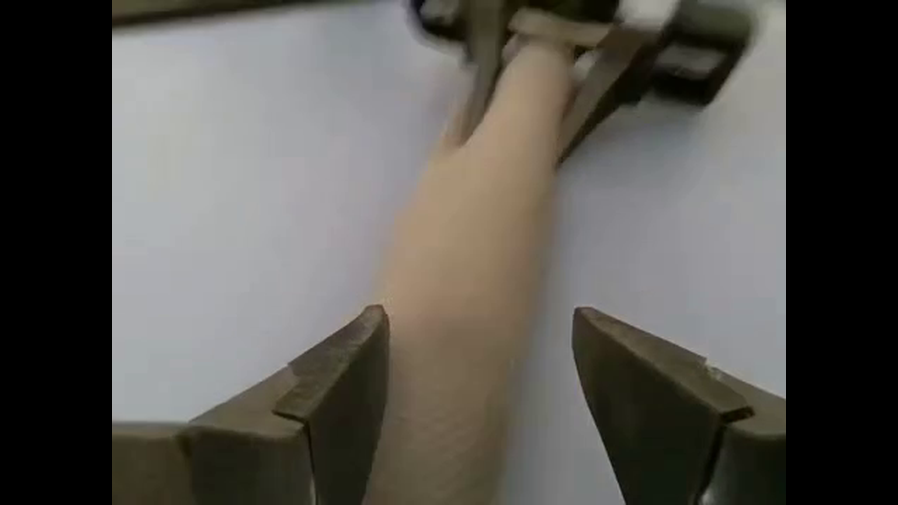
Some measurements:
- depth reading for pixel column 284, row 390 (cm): 6.6
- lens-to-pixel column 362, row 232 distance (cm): 24.1
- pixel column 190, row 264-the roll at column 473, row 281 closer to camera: roll at column 473, row 281
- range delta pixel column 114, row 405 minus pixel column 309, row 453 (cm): 12.3
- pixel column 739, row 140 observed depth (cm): 26.5
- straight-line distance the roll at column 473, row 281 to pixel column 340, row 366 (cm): 9.2
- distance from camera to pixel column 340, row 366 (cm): 7.4
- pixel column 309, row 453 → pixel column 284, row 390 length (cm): 1.2
